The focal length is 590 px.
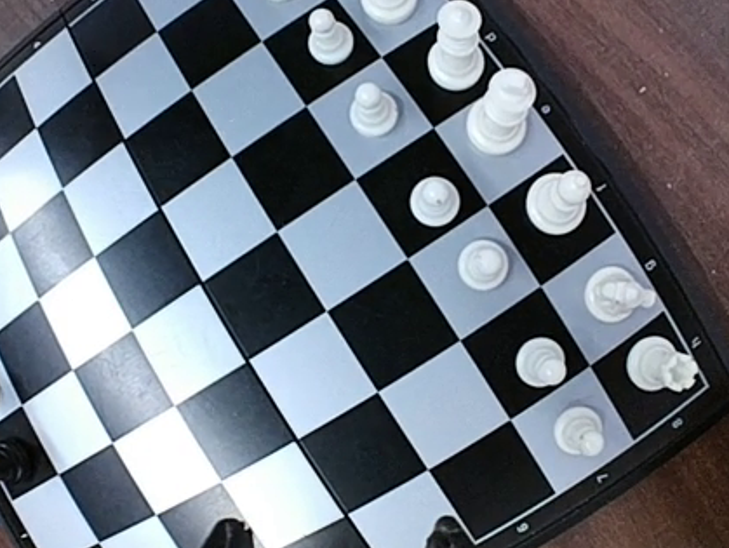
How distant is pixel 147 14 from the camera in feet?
0.68

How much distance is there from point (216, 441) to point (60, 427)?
6.6 centimetres

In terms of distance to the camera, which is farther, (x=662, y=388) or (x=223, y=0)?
(x=223, y=0)

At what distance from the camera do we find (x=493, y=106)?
0.16 metres

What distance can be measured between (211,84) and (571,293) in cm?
14.5

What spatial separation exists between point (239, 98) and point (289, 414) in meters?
0.11

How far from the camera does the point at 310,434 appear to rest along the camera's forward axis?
0.19 meters

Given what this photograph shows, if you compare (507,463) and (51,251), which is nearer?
(507,463)

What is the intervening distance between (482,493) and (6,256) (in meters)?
0.20

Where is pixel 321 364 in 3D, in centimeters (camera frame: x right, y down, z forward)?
(-1.4, 3.0, 19.3)

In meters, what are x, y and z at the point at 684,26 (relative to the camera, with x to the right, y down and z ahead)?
(0.130, -0.096, 0.199)

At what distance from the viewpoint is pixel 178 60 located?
20.4 centimetres

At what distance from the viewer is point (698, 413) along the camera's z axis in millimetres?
178

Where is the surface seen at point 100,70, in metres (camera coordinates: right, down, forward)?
(-0.104, -0.080, 0.207)

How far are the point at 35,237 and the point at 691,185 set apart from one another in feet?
0.83

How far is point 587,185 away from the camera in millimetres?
152

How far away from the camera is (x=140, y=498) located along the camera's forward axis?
0.20 m

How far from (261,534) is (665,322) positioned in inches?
6.14

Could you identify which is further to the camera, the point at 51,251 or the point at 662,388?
the point at 51,251

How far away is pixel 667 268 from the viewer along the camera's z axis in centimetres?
18.1

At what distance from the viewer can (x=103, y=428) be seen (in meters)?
0.20
